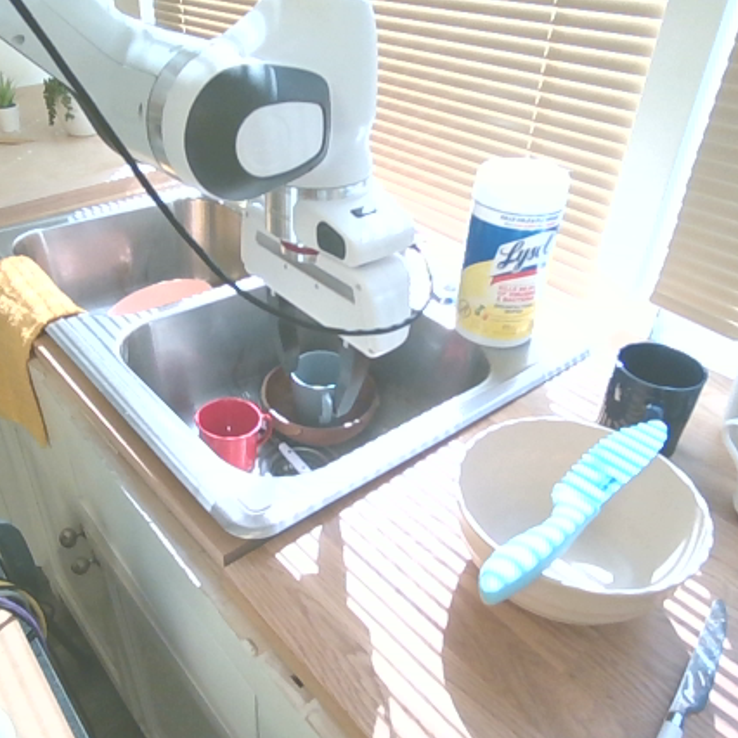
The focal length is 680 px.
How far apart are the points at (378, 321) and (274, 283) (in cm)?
14.3
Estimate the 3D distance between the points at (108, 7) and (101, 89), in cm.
5.1
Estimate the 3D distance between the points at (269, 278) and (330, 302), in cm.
9.3
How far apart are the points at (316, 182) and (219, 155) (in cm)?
10.2
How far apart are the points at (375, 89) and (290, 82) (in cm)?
8.9
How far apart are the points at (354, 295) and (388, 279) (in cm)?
3.1
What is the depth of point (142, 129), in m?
0.455
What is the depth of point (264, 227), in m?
0.607
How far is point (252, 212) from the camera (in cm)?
61.4
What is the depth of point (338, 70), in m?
0.456
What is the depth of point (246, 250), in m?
0.649
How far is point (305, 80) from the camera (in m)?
0.433
